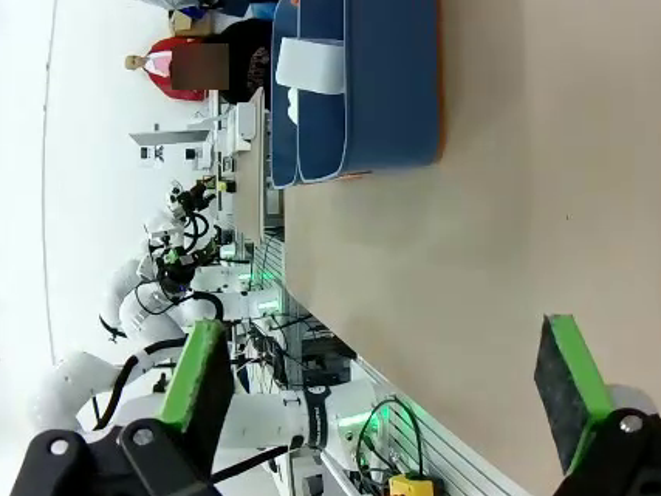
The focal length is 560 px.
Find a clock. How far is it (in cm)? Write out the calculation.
Location: (308, 64)
Endpoints: (309, 90), (313, 42)
Apparent size = sqrt((313 - 309)^2 + (90 - 42)^2) = 48 px
Actual size ≈ 5.0 cm
Depth = focal length * actual size / apparent size = 560 * 5.0 / 48 = 58.3 cm
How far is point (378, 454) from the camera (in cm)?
101.3
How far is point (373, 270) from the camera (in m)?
0.701
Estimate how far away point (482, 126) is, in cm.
44.7
